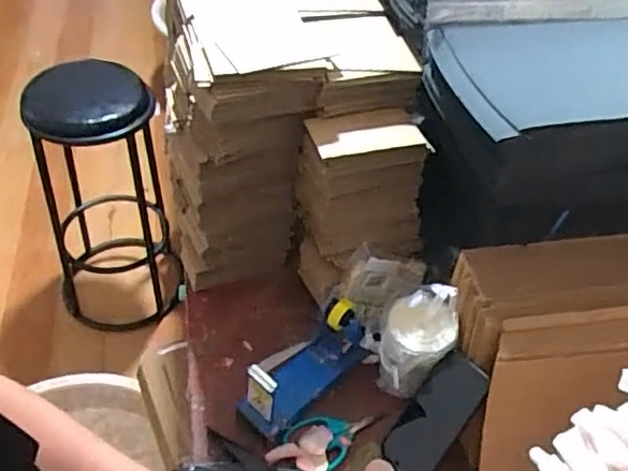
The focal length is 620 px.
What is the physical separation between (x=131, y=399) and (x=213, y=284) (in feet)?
1.962

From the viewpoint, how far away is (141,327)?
76.07 inches

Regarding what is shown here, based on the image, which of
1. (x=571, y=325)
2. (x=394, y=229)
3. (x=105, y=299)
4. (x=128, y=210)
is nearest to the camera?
(x=571, y=325)

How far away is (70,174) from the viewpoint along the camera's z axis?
1.784m

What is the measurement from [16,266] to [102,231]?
11.67 inches

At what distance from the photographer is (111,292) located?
1950mm

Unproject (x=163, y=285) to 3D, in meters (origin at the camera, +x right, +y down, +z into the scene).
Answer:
(-0.491, 0.165, 2.027)

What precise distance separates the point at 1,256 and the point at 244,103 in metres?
1.695

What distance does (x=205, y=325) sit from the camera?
35.34 inches

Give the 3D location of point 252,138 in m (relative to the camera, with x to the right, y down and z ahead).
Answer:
(-0.078, -0.123, 0.786)

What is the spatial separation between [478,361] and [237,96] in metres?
0.433

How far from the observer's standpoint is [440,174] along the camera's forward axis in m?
0.832

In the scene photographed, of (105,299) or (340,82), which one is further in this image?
(105,299)

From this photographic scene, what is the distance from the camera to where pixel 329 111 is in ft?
2.575

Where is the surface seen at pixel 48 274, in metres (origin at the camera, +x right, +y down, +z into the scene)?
(-0.869, 0.126, 2.038)

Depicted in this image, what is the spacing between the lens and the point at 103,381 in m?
1.356

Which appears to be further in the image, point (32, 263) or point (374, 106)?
point (32, 263)

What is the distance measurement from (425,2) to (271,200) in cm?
33.3

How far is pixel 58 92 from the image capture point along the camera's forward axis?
1.421 m

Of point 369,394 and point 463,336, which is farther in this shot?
point 369,394

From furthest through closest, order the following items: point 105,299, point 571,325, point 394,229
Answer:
point 105,299 > point 394,229 > point 571,325

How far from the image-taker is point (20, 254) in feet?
6.862

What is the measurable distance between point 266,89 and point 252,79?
2.1 cm
